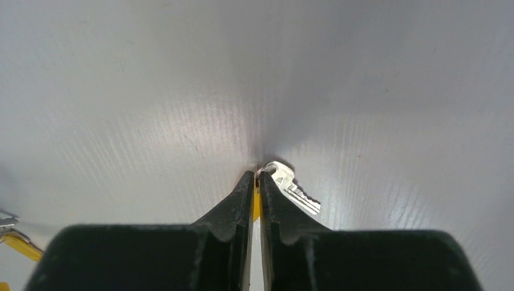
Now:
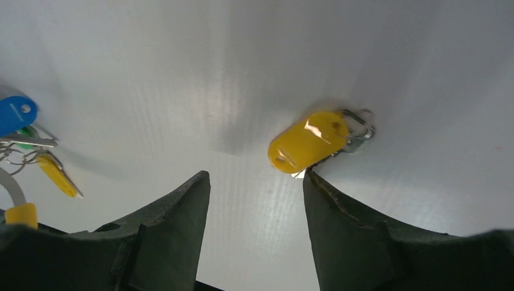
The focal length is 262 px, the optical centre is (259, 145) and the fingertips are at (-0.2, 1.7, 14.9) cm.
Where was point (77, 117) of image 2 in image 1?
[31, 195]
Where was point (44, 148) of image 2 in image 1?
[7, 228]
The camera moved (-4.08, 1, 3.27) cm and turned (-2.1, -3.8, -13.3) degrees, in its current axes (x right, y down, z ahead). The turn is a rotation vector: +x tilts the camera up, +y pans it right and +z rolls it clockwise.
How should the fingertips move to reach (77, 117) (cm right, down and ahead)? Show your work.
In image 1: (31, 195)
Lens distortion: small, but there's too little parallax to triangulate reliably
Depth ≈ 18.1 cm
Right of the camera = (x - centre x) * depth / focal length = (77 - 259) * 18.1 / 262 = -12.6 cm
Down from the camera = (y - centre y) * depth / focal length = (117 - 145) * 18.1 / 262 = -1.9 cm
Offset = (right, down, depth) - fingertips = (-12.6, -1.9, 18.1) - (-0.2, 1.7, 14.9) = (-12.4, -3.6, 3.2) cm
If I closed now, would that point be between the fingertips? no
